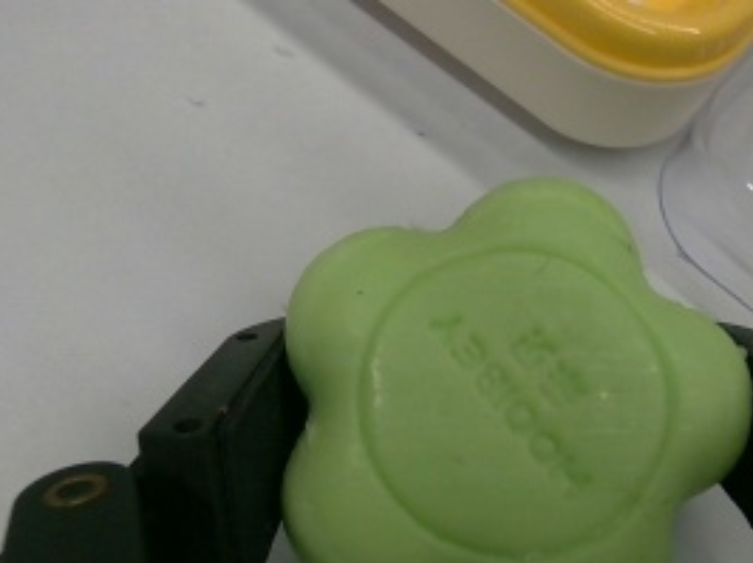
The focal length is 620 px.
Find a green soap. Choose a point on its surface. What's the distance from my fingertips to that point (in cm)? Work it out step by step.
Where the fingertips would meet: at (497, 375), depth ≈ 11.2 cm
Green soap: at (527, 391), depth ≈ 6.8 cm
Forward = object depth - fingertip depth = 6.8 - 11.2 = -4.4 cm
Right of the fingertips ≈ 0.0 cm
Down from the fingertips ≈ -0.1 cm
Total distance = √(forward² + right² + down²) = √((-4.4)² + 0.0² + (-0.1)²) = 4.4 cm
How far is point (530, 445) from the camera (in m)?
0.067
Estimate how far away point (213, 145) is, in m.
0.125
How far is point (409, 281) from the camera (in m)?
0.071
